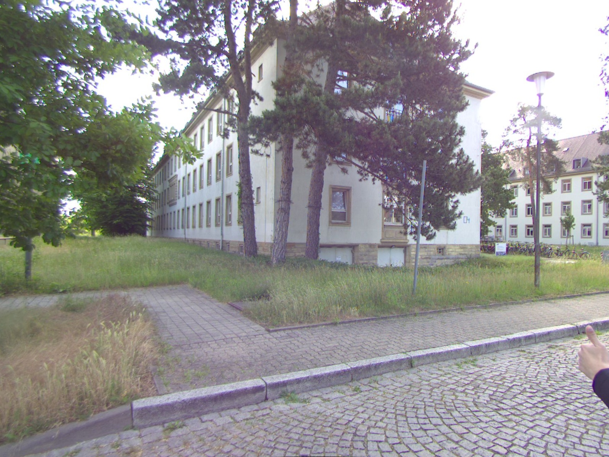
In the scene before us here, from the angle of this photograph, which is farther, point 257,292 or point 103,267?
point 103,267

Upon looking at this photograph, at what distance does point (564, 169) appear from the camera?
58426mm

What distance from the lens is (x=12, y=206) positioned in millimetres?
5024

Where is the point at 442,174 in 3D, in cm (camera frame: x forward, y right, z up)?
(1206, 450, 170)

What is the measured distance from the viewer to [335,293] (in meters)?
7.33

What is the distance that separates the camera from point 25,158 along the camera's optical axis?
4.22m

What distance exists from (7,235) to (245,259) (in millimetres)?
8227

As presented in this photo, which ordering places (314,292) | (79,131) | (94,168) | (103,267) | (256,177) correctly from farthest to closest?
(256,177) > (103,267) > (314,292) > (94,168) > (79,131)

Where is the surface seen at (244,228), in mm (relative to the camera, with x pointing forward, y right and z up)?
(16107, -2531, -5)

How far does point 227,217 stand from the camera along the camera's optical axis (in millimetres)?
27776

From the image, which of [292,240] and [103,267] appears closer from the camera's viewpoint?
[103,267]

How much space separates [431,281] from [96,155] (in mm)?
6906

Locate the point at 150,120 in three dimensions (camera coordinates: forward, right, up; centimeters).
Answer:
(480, -193, 130)

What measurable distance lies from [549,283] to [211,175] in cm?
2651

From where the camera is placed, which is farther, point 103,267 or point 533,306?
point 103,267

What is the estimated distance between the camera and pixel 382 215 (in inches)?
1049

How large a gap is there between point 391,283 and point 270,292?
8.19ft

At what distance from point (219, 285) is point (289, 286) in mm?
2136

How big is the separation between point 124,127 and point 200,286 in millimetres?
5522

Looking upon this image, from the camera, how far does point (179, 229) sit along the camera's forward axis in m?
43.6

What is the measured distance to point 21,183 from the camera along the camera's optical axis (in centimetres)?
417

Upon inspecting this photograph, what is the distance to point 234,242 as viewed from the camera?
25.4m

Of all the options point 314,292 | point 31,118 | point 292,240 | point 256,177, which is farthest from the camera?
point 256,177
